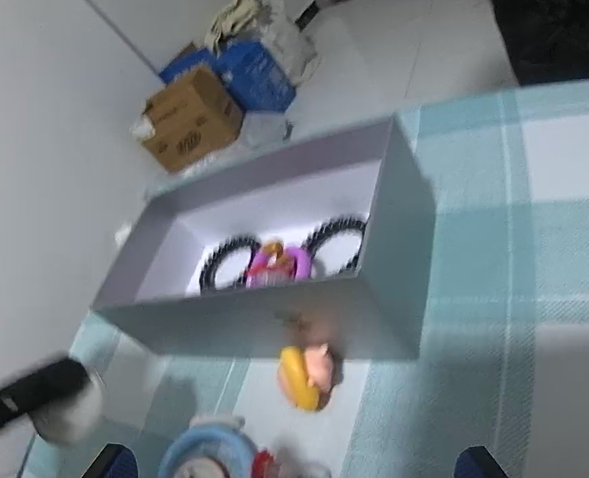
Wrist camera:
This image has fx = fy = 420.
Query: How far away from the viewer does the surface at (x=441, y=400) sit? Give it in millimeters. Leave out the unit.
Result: 149
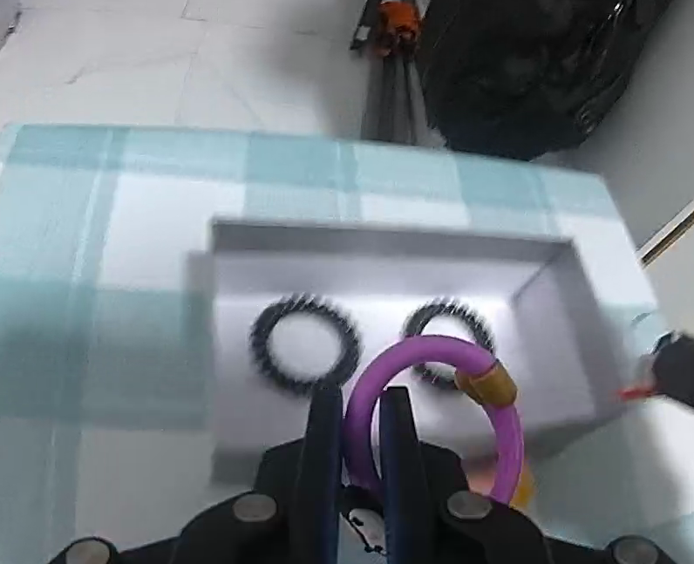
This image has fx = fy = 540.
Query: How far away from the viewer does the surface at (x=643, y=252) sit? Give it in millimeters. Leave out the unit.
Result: 468
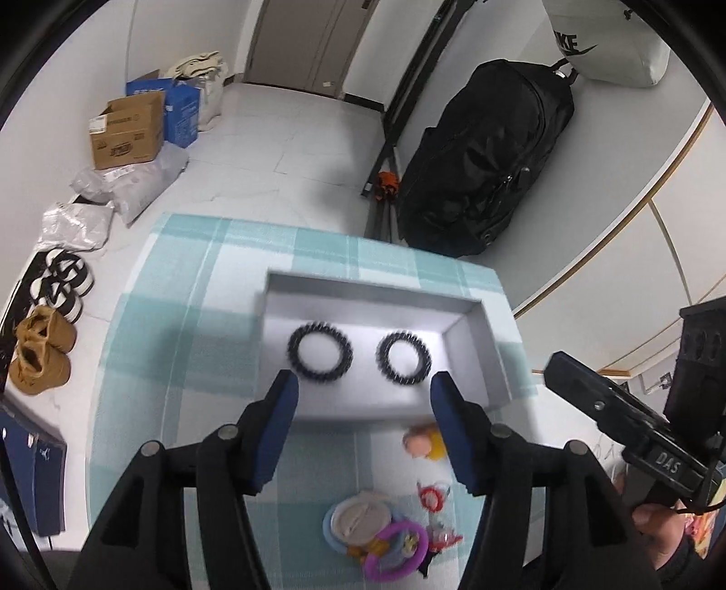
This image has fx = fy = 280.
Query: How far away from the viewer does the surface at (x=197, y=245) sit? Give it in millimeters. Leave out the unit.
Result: 235
